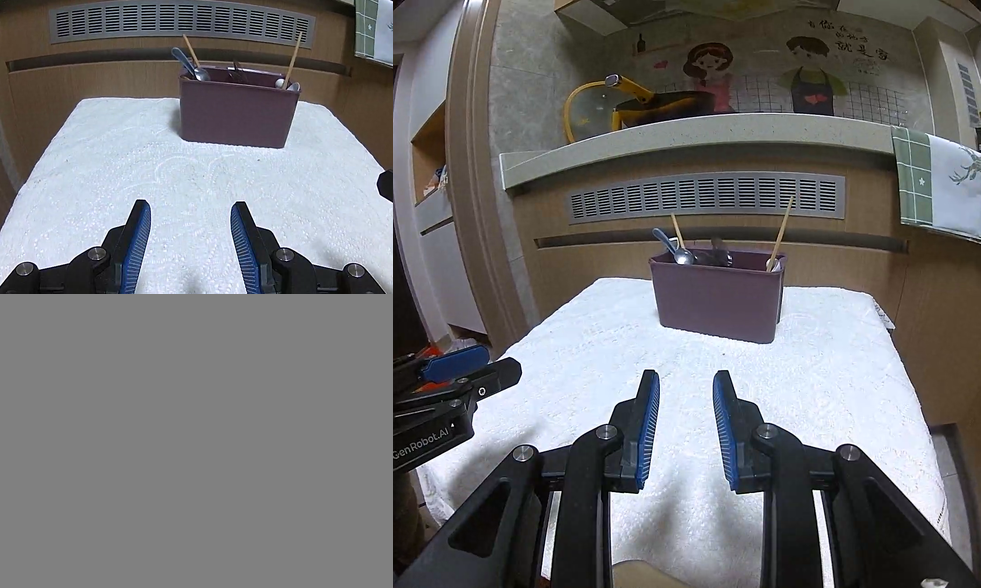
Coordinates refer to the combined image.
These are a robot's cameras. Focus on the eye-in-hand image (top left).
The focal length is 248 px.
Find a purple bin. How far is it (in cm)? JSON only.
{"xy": [238, 119], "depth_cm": 37.6}
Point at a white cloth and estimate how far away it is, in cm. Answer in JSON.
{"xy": [116, 160], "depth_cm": 35.2}
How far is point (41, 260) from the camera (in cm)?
20.0
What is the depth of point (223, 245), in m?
0.240
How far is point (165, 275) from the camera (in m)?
0.207
